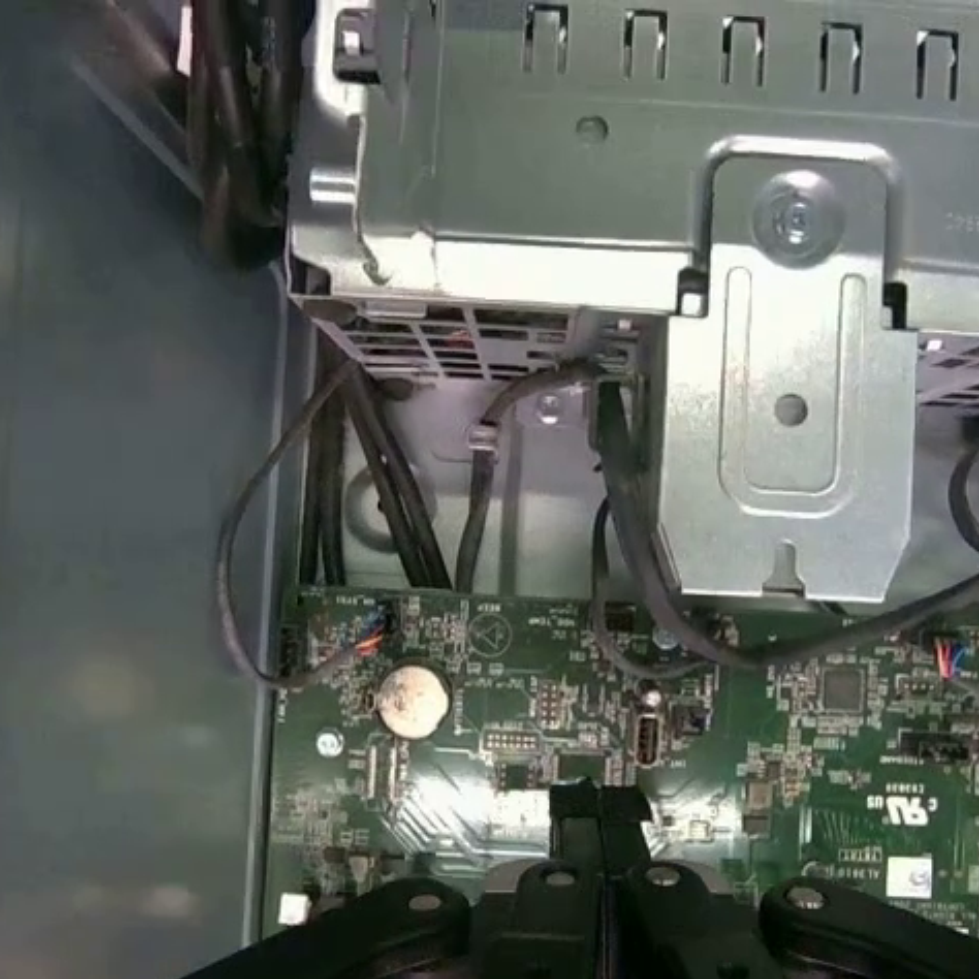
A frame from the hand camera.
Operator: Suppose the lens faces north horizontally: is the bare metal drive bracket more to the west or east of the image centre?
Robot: east
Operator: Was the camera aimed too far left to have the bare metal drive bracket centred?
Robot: yes
